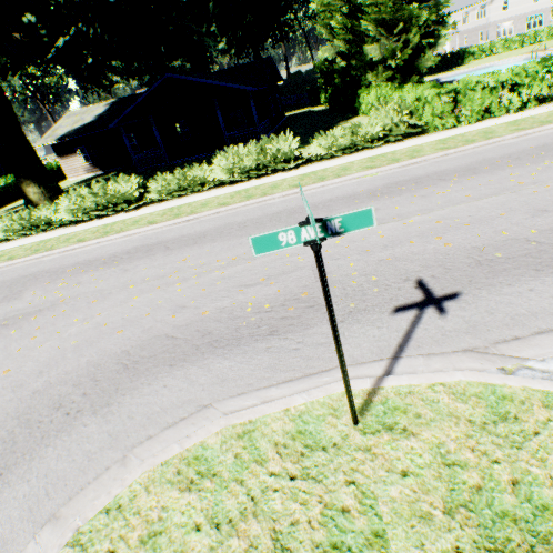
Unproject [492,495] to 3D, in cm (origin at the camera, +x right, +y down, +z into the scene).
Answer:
(173, 174, 288)

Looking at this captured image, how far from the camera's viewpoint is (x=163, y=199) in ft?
51.5

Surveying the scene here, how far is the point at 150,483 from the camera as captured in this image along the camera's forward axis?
3822 mm

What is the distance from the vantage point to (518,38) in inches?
1880

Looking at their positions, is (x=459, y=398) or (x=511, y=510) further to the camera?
(x=459, y=398)

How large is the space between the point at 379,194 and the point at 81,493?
895 centimetres

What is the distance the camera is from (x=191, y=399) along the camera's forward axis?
482cm

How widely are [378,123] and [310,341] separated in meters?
13.6

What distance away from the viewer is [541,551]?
2.52 m

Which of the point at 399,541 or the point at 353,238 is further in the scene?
the point at 353,238

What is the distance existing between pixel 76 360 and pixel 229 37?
39382 mm

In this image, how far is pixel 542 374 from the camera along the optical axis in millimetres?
3739

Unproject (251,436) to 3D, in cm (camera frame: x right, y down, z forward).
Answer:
(-26, 172, 397)

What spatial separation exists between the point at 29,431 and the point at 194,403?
2386mm

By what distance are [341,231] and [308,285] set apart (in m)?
3.86

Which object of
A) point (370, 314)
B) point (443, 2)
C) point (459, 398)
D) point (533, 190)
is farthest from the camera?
point (443, 2)

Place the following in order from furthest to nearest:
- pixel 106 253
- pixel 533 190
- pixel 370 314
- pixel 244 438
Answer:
pixel 106 253 → pixel 533 190 → pixel 370 314 → pixel 244 438

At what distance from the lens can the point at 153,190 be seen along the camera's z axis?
15423 mm

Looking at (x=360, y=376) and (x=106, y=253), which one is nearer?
(x=360, y=376)

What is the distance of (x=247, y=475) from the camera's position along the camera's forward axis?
11.8 ft

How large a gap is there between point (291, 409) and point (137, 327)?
3.90 m

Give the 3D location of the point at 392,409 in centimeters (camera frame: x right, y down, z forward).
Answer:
(123, 139, 379)

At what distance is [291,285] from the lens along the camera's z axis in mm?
6716
